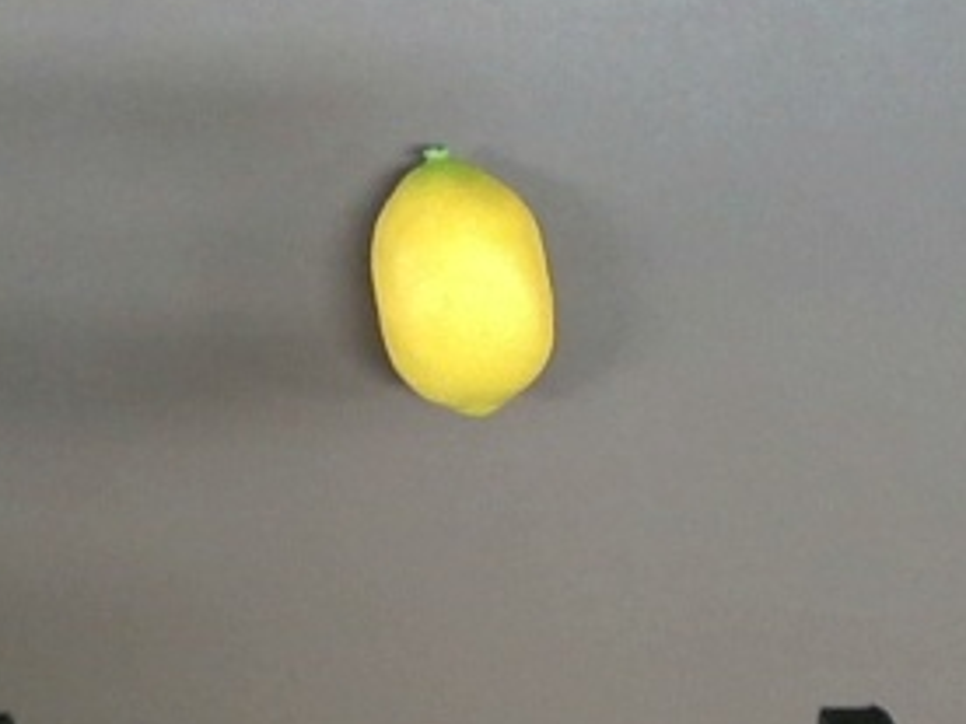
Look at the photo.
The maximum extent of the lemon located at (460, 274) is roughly 9.2 centimeters.
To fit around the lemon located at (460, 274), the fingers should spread 5.8 centimeters.
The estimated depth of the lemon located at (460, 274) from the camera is 43.8 centimeters.
